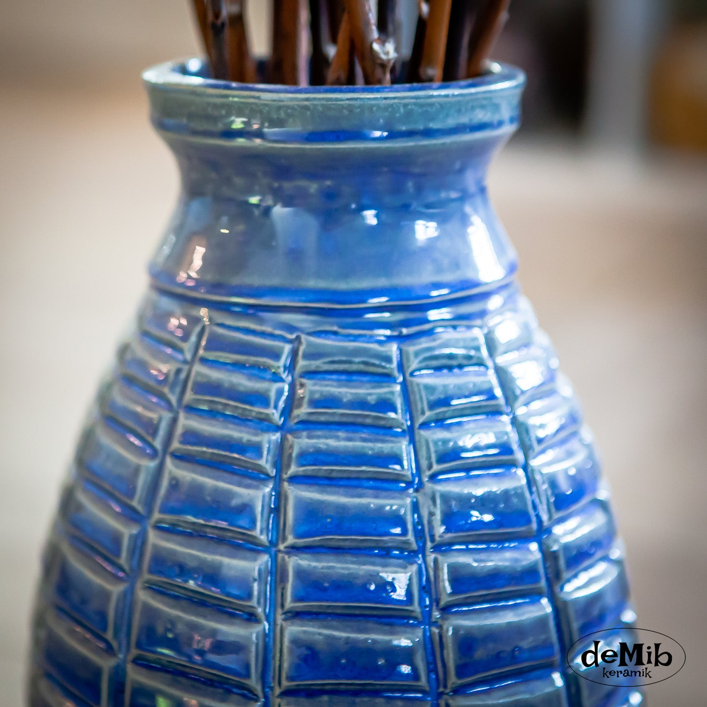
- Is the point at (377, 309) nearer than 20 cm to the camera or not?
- No
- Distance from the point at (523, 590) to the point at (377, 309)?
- 7.6 cm
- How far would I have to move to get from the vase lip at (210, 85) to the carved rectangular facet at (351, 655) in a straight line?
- 13.7 cm
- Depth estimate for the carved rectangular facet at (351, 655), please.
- 32.6 cm
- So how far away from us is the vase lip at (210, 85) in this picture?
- 33.4 cm
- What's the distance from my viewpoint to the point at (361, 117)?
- 32.5 cm
